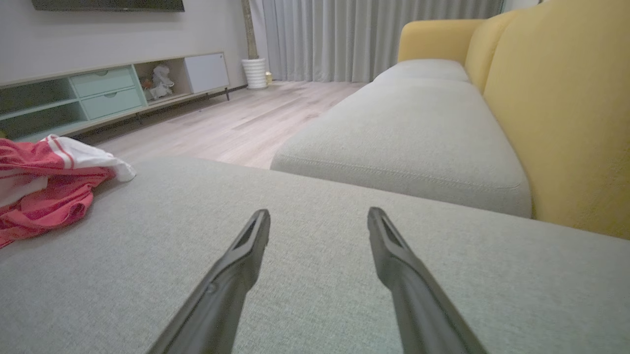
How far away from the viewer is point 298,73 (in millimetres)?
3804

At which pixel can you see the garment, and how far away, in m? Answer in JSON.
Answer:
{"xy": [45, 196], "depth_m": 0.325}

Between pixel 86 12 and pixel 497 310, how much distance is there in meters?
2.90

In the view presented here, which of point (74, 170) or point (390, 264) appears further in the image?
point (74, 170)

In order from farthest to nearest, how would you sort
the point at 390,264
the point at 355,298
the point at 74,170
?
1. the point at 74,170
2. the point at 355,298
3. the point at 390,264

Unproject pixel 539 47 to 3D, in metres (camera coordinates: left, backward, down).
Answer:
(-0.582, -0.597, -0.388)

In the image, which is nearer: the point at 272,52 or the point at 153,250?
the point at 153,250

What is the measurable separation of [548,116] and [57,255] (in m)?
0.83

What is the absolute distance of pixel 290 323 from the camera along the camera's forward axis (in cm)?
18.1

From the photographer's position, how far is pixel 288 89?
127.39 inches

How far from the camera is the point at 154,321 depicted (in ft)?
0.62

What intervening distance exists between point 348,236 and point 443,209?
0.451 ft

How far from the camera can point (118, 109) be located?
1.81 m

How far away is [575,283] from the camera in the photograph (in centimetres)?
19.8

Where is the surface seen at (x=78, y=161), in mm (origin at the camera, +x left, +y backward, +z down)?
(367, -362, -56)

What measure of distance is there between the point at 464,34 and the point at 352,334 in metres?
2.73

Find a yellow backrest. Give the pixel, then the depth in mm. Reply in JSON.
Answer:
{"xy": [566, 113], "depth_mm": 411}

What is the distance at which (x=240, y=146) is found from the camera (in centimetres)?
156.5

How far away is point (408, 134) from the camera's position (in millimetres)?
560
